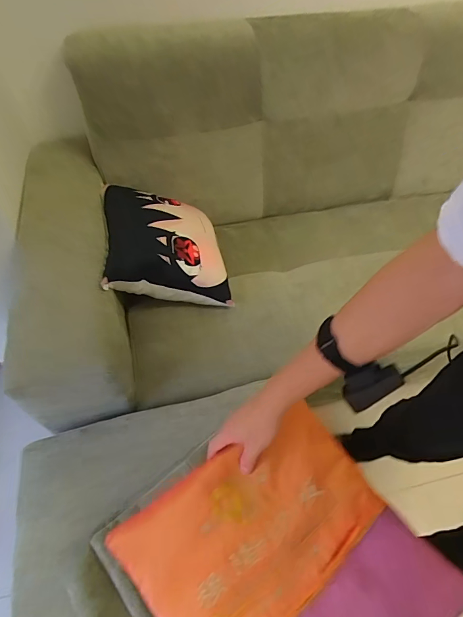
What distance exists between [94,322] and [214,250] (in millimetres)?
356

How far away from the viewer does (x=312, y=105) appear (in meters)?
1.075

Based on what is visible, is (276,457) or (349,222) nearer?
(276,457)

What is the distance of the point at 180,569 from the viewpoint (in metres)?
0.489

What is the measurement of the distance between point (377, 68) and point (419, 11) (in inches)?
6.37

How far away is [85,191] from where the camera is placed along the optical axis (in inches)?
39.38

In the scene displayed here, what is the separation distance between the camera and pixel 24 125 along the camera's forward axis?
4.506ft

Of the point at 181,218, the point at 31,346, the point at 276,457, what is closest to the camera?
the point at 276,457

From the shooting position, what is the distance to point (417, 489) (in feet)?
3.580

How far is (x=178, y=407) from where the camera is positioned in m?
0.834

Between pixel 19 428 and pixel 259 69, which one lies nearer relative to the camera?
pixel 259 69

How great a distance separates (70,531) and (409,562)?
0.576 metres

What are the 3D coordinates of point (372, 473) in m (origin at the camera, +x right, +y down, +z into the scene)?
(0.451, 0.527, 1.177)

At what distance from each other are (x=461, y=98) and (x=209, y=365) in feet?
3.657

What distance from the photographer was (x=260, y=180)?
3.838ft

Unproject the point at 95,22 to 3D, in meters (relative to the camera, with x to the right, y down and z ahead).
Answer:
(-0.339, -0.714, 0.919)

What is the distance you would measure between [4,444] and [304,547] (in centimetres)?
118.0

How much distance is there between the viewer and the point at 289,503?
0.519 m

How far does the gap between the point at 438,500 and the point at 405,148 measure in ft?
3.561

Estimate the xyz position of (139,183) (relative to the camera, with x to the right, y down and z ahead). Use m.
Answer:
(-0.265, -0.359, 1.062)

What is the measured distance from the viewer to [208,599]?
472 mm

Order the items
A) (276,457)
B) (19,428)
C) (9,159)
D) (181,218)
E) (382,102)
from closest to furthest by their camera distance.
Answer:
(276,457)
(181,218)
(382,102)
(19,428)
(9,159)

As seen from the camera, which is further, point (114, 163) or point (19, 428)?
point (19, 428)
